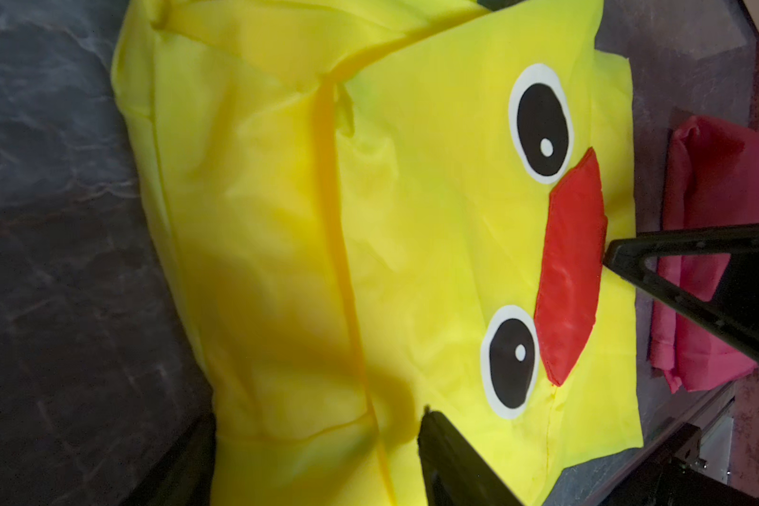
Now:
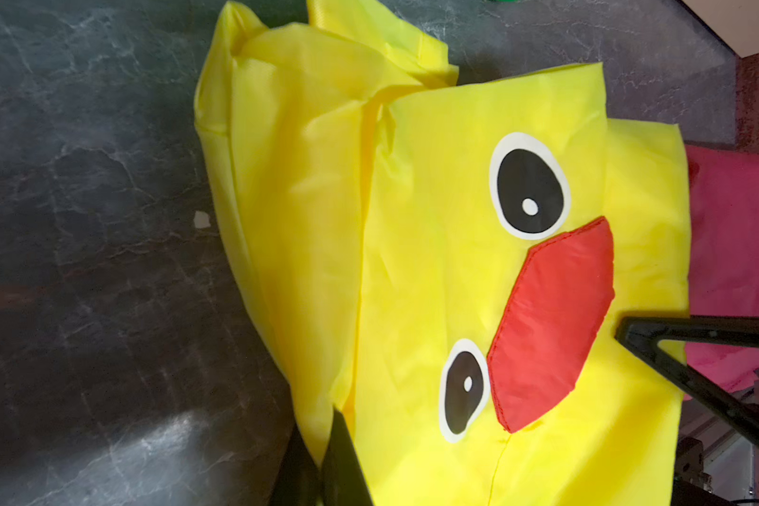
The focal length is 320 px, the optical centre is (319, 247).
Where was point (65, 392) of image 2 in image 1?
[12, 402]
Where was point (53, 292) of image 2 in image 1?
out of view
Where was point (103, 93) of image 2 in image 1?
out of view
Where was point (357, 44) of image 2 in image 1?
moved
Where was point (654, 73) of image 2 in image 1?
[694, 43]
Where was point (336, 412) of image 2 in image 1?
moved
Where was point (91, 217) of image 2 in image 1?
[50, 137]
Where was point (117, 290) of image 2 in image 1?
[93, 251]
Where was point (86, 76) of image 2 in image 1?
out of view
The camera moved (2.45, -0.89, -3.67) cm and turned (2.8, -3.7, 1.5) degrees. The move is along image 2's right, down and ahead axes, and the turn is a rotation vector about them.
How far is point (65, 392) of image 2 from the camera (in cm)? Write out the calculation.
In image 1: (12, 402)
Lens distortion: small, but non-square pixels can throw off triangulation
Depth by eye ≈ 11.5 cm
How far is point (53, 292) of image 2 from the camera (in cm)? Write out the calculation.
In image 1: out of view, so can't triangulate
Depth by eye ≈ 11.3 cm
